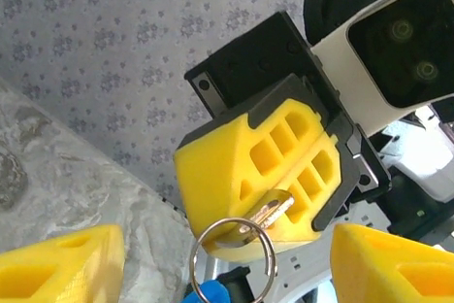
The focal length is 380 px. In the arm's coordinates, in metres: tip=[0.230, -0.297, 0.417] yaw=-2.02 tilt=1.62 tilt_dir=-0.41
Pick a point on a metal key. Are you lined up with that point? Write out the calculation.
Metal key: pixel (267, 213)
Going straight down, the gripper lands: below the image
Error right in the image ~ 0.014 m
Error up in the image ~ 0.022 m
Image right, in the arm's axes = (cos(yaw), sin(yaw)) = (cos(-2.02), sin(-2.02)) = (-0.434, -0.901)
Image up, in the arm's axes = (-sin(yaw), cos(yaw)) = (0.901, -0.434)
Move = error right * image right + error up * image up = 0.014 * (-0.434, -0.901) + 0.022 * (0.901, -0.434) = (0.014, -0.022) m
Target = tip + move = (0.230, -0.297) + (0.014, -0.022) = (0.244, -0.319) m
Distance to move = sqrt(0.014**2 + (-0.022)**2) = 0.026 m
Lined up (within 0.02 m)? 0.026 >= 0.02, so no
